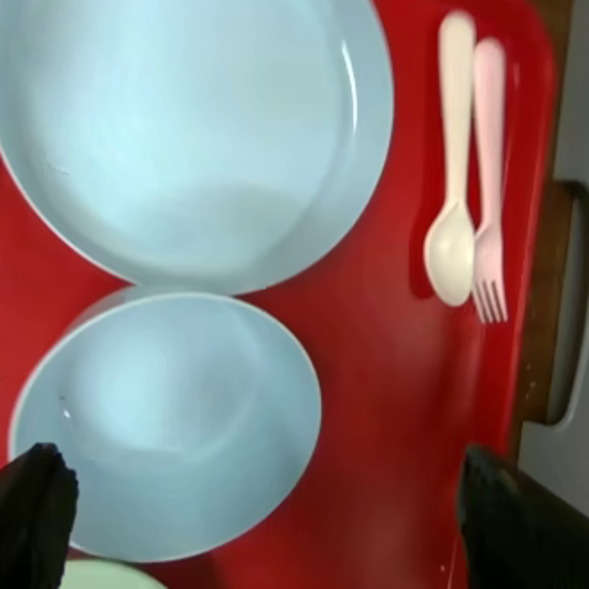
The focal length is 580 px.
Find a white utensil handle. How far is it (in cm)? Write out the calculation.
Position in the image: (457, 27)
Edge pixels: (456, 11), (456, 200)
Apparent size = 200 − 11 = 189 px
Actual size ≈ 10.3 cm
Depth = focal length × actual size ÷ apparent size = 580 × 10.3 ÷ 189 = 31.6 cm
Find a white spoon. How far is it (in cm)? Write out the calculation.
Position in the image: (450, 241)
Edge pixels: (449, 15), (449, 304)
Apparent size = 304 − 15 = 289 px
Actual size ≈ 15.7 cm
Depth = focal length × actual size ÷ apparent size = 580 × 15.7 ÷ 289 = 31.5 cm
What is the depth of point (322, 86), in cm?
29.2
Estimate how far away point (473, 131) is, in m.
0.33
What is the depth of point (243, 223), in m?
0.28
